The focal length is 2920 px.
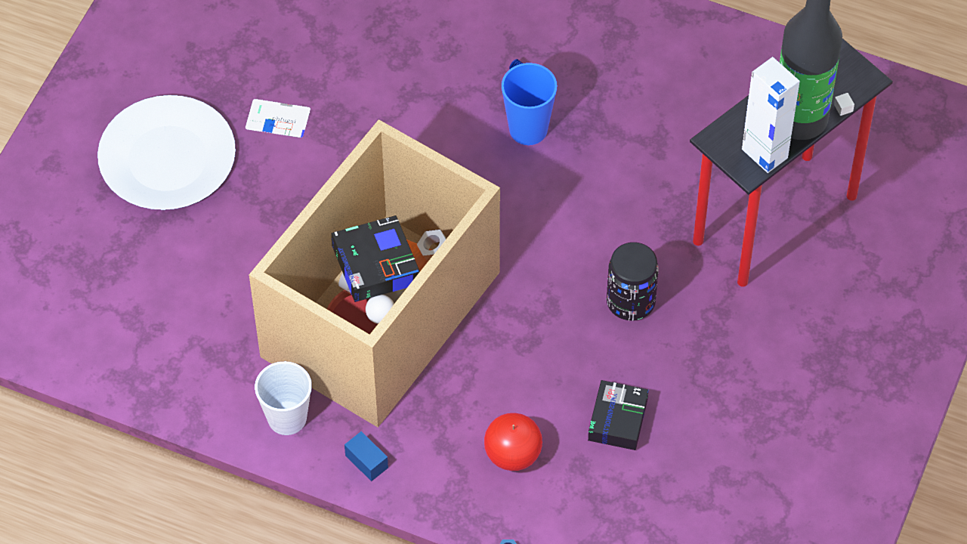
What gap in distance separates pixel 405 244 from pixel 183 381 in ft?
1.22

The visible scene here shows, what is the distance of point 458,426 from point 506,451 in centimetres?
11.5

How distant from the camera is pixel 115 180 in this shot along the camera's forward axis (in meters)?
4.19

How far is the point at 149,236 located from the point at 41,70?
0.99 meters

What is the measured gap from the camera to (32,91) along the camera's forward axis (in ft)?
16.52

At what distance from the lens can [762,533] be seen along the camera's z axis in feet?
12.85

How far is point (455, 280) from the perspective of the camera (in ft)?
13.05

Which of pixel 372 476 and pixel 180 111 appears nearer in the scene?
pixel 372 476

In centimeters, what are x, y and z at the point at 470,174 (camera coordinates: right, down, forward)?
(-1.8, -13.2, 395.3)

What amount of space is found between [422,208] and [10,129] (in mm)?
1169

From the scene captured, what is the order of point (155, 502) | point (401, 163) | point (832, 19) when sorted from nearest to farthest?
point (832, 19) → point (401, 163) → point (155, 502)

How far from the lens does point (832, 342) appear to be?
4068 millimetres

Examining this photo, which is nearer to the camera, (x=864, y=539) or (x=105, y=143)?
(x=864, y=539)

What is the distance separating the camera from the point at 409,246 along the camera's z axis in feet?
12.97

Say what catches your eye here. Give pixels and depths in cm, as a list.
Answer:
- ball [378, 307]: 392.9 cm
- nut [430, 240]: 405.0 cm

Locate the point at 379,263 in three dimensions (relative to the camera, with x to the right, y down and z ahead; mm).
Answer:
(-140, -12, 3935)

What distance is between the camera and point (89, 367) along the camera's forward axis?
159.49 inches

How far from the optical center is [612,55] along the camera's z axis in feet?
14.19
